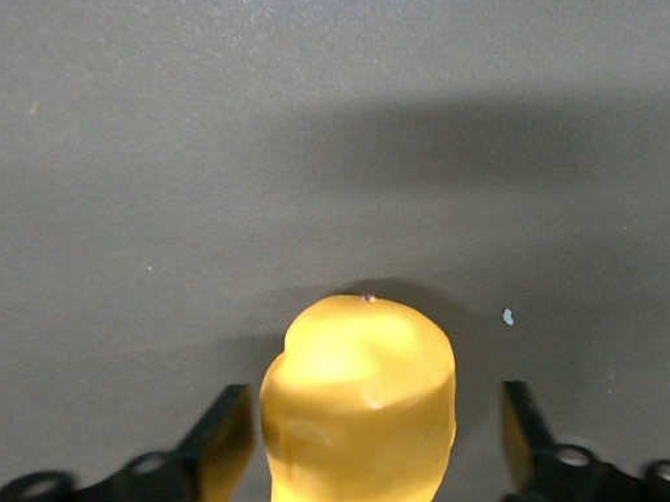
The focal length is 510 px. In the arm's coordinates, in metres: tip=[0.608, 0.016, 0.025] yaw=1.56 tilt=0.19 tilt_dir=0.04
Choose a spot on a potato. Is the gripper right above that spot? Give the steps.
Potato: pixel (361, 414)
Going straight down, the gripper lands at: (378, 423)
Gap right in the picture ≈ -0.002 m
Gap up in the picture ≈ 0.023 m
Picture right, in the arm's axes = (cos(yaw), sin(yaw)) = (cos(1.56), sin(1.56)) = (0.011, 1.000)
Picture up, in the arm's axes = (-sin(yaw), cos(yaw)) = (-1.000, 0.011)
Move = gap right × picture right + gap up × picture up = -0.002 × (0.011, 1.000) + 0.023 × (-1.000, 0.011) = (-0.023, -0.002) m
Target = tip + move = (0.608, 0.016) + (-0.023, -0.002) = (0.585, 0.014) m
Distance to move = √((-0.023)² + (-0.002)²) = 0.023 m
Lined up (within 0.02 m)? 0.023 ≥ 0.02, so no
